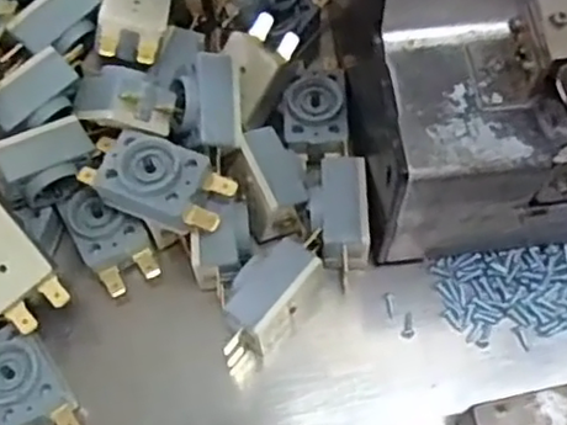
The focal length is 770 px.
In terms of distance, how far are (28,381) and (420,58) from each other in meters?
0.174

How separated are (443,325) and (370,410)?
43 millimetres

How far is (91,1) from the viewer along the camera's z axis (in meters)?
0.307

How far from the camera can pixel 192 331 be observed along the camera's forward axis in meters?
0.304

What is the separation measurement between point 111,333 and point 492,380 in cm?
14.7

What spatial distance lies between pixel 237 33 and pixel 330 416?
0.155 metres

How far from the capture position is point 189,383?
29.4 centimetres

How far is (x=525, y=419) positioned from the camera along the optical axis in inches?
10.12

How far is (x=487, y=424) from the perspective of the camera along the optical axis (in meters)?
0.256

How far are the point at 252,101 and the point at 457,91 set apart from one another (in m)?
0.093

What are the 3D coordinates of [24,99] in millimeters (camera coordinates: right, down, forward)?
(-98, -43, 289)

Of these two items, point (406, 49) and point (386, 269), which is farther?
point (386, 269)

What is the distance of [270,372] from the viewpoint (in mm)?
292

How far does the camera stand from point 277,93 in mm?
322

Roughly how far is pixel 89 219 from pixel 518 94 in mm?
164

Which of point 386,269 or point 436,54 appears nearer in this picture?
point 436,54

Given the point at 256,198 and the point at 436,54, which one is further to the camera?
the point at 256,198

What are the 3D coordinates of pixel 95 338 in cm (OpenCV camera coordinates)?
(-7.4, 5.0, 30.3)

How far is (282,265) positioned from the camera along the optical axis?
282 mm

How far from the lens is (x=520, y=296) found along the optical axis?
11.78 inches

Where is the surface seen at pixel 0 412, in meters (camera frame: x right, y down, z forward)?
(-0.098, 0.069, 0.264)
